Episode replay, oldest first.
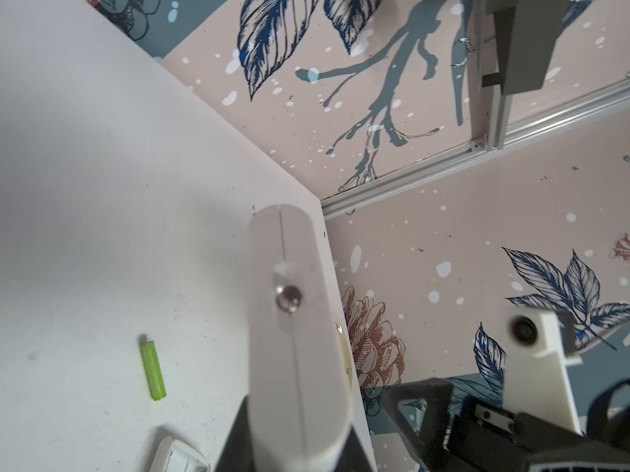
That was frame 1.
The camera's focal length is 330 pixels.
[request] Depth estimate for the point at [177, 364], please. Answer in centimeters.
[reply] 29.9 cm
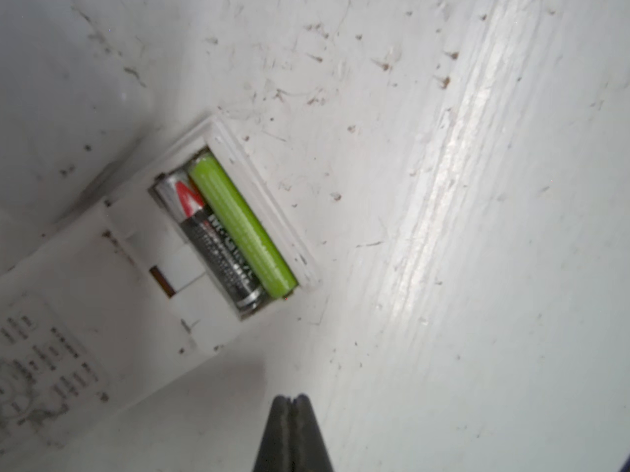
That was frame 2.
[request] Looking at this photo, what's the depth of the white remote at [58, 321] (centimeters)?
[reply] 9.4 cm
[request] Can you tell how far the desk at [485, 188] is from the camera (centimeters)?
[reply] 10.4 cm
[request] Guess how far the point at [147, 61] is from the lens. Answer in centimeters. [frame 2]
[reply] 8.9 cm
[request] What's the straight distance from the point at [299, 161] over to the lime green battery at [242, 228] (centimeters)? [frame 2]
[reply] 2.6 cm
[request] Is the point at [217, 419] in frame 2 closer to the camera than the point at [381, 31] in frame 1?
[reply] Yes
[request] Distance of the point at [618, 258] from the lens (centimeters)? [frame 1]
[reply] 65.0 cm
